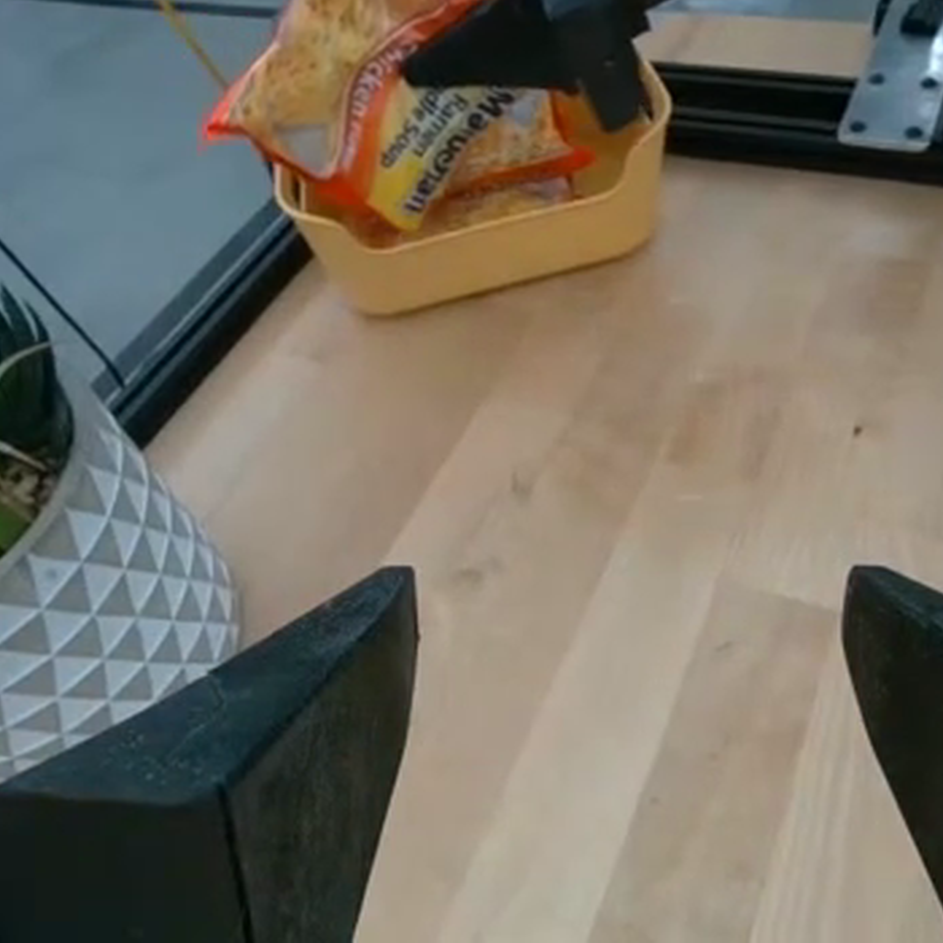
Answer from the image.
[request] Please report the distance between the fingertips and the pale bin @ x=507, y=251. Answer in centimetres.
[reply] About 37.3 centimetres straight-line.
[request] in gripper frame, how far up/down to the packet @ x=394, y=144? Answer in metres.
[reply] Go 0.058 metres up.
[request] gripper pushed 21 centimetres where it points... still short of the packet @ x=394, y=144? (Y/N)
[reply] Y
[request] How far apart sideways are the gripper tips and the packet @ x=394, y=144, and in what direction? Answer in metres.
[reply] I'd say 0.091 metres left.
